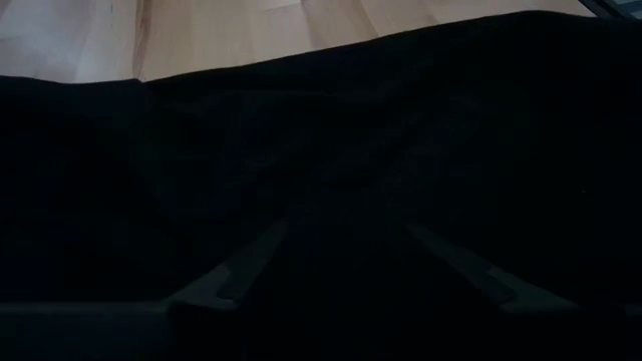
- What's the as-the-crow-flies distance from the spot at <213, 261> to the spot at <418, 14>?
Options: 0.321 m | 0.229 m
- 0.229 m
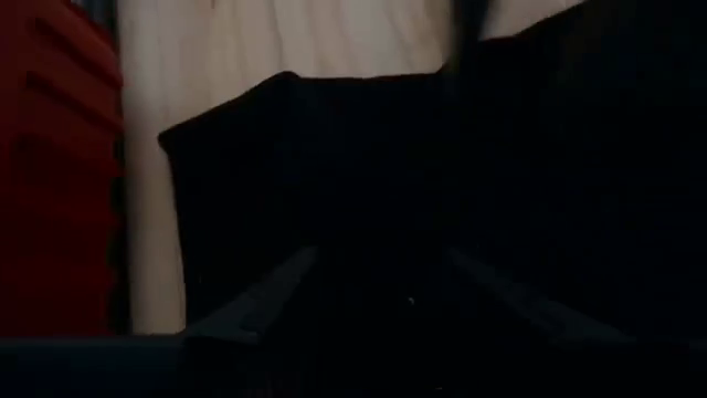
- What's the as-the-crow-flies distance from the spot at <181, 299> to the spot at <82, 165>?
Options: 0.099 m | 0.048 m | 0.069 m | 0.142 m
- 0.099 m
